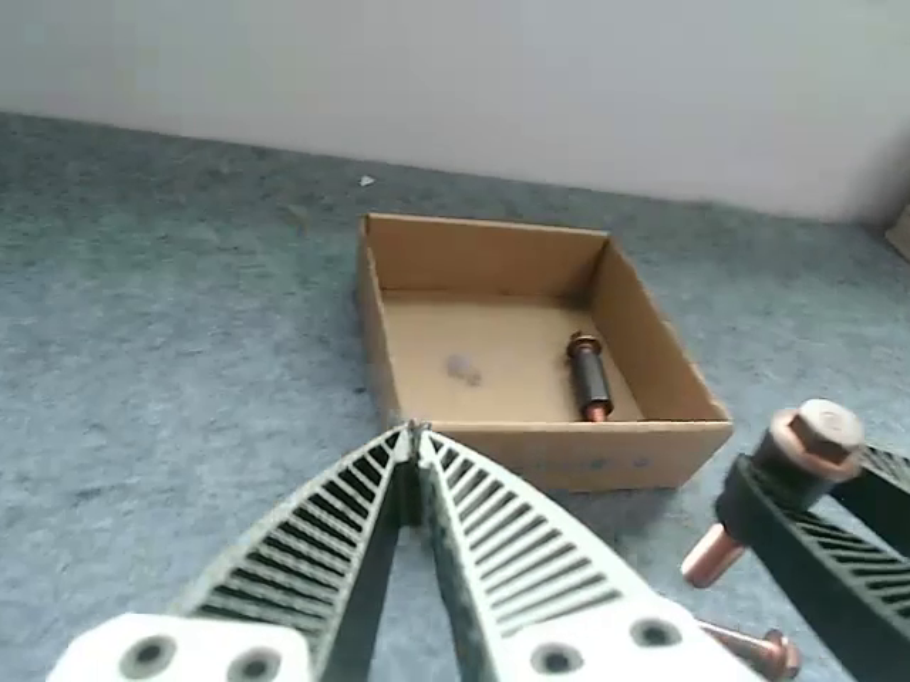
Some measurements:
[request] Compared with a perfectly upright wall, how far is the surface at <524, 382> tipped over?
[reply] roughly 89 deg
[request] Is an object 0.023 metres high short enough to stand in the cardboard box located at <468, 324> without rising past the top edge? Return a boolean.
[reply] true
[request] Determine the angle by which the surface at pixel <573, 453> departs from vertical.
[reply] roughly 2 deg
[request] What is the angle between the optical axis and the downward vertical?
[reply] roughly 48 deg
